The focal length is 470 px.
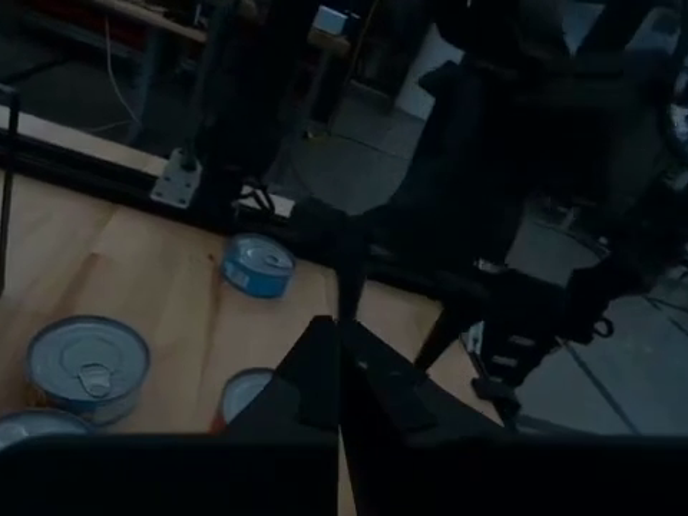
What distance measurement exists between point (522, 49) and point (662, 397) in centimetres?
317.7

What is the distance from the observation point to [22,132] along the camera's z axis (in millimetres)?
605

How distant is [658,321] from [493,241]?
4.33m

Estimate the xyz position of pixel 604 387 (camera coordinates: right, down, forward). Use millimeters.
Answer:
(1388, 697, 2604)

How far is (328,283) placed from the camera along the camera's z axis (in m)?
0.62

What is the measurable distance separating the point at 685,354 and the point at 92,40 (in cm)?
496.0

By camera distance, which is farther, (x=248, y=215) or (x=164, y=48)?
(x=164, y=48)

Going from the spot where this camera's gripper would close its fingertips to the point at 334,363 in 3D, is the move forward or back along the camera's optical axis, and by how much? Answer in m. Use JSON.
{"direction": "back", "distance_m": 0.030}

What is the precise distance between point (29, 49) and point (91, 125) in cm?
139.1

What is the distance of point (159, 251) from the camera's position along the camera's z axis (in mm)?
521

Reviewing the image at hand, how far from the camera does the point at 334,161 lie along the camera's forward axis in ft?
12.90

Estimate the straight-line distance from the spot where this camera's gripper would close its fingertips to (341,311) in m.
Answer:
0.22

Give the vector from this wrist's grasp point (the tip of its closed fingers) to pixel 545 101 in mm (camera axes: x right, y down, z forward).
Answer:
(109, -105, 152)

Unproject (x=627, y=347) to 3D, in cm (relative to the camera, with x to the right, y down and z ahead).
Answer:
(185.8, 59.3, 321.8)

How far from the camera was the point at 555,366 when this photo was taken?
8.532ft

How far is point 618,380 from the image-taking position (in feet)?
9.06

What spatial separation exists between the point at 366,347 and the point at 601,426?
102.04 inches

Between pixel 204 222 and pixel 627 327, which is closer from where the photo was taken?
pixel 204 222

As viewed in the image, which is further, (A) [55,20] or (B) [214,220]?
(A) [55,20]

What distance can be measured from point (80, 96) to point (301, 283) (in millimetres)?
3145

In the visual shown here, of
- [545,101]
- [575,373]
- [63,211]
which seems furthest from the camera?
[575,373]

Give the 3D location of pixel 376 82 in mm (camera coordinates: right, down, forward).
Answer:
(331, -1866, 4993)

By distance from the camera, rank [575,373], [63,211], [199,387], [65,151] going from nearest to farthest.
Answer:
[199,387]
[63,211]
[65,151]
[575,373]

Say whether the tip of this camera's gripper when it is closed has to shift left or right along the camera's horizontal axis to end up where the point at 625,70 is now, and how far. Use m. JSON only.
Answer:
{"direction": "right", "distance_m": 0.145}

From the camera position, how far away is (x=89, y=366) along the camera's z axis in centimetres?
31.9

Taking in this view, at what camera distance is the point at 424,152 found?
0.31 m

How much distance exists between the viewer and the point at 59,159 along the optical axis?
22.36 inches
